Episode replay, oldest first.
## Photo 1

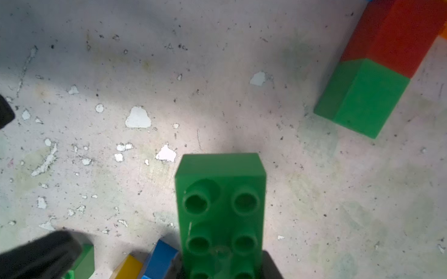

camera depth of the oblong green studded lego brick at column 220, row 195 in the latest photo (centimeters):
7.3
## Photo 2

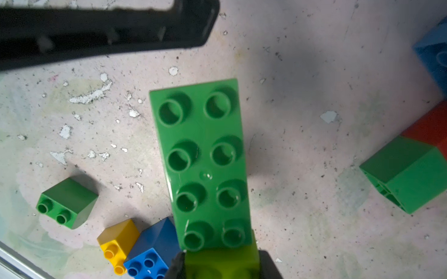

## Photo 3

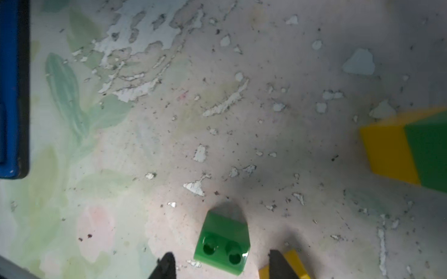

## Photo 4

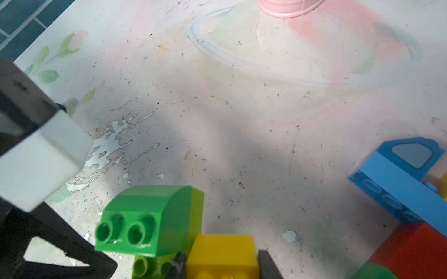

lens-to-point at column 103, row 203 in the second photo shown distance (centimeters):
19.2
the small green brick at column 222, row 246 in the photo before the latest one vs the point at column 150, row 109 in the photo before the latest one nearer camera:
small green brick at column 222, row 246 in the photo before the latest one
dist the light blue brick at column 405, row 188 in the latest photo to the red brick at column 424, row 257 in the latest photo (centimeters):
4.2
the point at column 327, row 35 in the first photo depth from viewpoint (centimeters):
15.2
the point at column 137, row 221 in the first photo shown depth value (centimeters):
19.0
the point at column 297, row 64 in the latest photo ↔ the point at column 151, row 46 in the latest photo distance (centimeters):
22.4
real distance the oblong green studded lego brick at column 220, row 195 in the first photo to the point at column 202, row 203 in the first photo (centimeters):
0.7
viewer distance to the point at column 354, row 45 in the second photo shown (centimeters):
15.9
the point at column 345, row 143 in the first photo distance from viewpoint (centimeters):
17.1
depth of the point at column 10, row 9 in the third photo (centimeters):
14.6
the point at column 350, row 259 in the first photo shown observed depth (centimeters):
19.9
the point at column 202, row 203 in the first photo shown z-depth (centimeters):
7.4
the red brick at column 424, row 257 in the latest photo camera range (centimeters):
13.6
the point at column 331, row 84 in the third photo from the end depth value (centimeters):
16.6
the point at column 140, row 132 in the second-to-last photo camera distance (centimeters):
15.4
